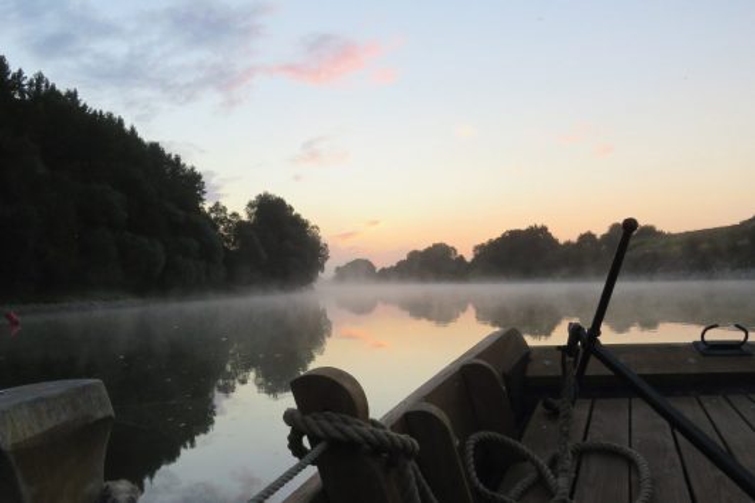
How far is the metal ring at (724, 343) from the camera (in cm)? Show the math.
Edge pixels: (700, 335), (749, 336)
Physical span ≈ 32.1 cm
Apparent span = √((749 − 700)² + (336 − 335)²) = 49 px
Focal length ≈ 690 px
Distance from the camera = focal length × physical span ÷ apparent span = 690 × 32.1 ÷ 49 = 452.0 cm
